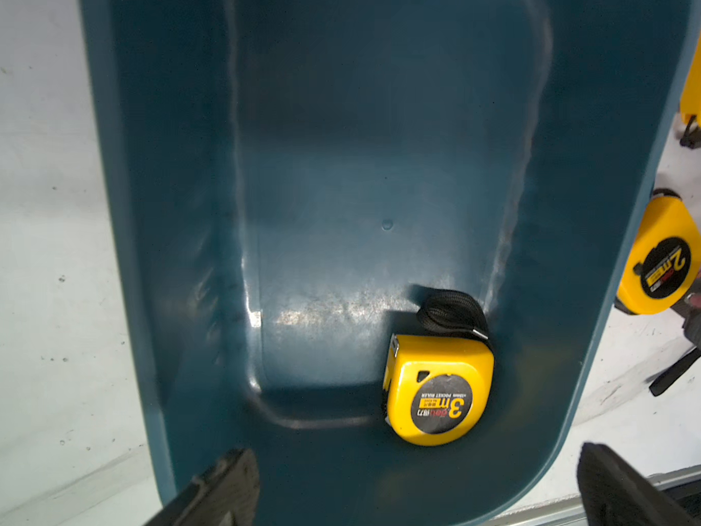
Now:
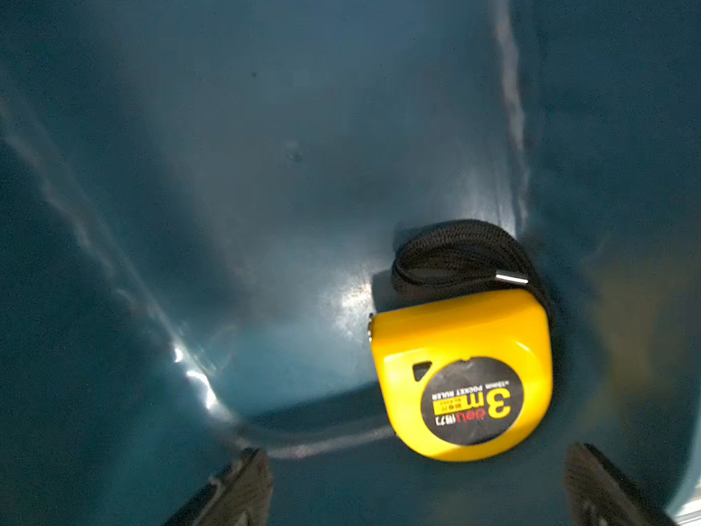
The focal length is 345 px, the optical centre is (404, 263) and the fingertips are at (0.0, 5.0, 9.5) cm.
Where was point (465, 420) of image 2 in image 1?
[434, 415]
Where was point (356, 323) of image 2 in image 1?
[375, 337]
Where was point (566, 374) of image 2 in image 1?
[493, 398]
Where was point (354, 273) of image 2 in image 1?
[388, 304]
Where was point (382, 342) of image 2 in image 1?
[406, 353]
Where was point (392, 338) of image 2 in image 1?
[412, 351]
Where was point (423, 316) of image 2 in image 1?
[429, 342]
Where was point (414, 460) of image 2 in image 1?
[386, 441]
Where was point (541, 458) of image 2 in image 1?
[465, 451]
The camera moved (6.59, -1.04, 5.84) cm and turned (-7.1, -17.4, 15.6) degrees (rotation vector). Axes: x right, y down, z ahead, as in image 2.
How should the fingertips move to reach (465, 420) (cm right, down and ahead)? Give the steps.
Match in image 1: (434, 415)
Lens distortion: small
With the camera's turn undone = (434, 415) rotated by (7.1, 17.4, -15.6) degrees = (578, 349)
Parallax in x = 578 - 465 = 113 px
Pixels from centre = 578 - 404 = 174 px
Depth = (focal length * move right - pixels from centre * move ahead) / parallax = (345 * 6.59 - 174 * 5.84) / 113 = (2273.55 - 1016.16) / 113 = 1257.39 / 113 = 11.1 cm
Right of the camera ~ 2.0 cm
Down from the camera ~ 4.7 cm
From the fingertips = (right, down, depth) - fingertips = (2.0, 4.7, 11.1) - (0.0, 5.0, 9.5) = (2.0, -0.3, 1.6) cm
Between the fingers? no
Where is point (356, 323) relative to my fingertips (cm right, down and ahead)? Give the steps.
Match in image 1: (375, 337)
Lens distortion: small
With the camera's turn undone = (375, 337) rotated by (7.1, 17.4, -15.6) degrees = (495, 286)
Parallax in x = 495 - 356 = 139 px
Pixels from centre = 495 - 404 = 91 px
Depth = (focal length * move right - pixels from centre * move ahead) / parallax = (345 * 6.59 - 91 * 5.84) / 139 = (2273.55 - 531.44) / 139 = 1742.11 / 139 = 12.5 cm
Right of the camera ~ -1.7 cm
Down from the camera ~ 2.0 cm
From the fingertips = (right, down, depth) - fingertips = (-1.7, 2.0, 12.5) - (0.0, 5.0, 9.5) = (-1.7, -3.0, 3.0) cm
Between the fingers? no
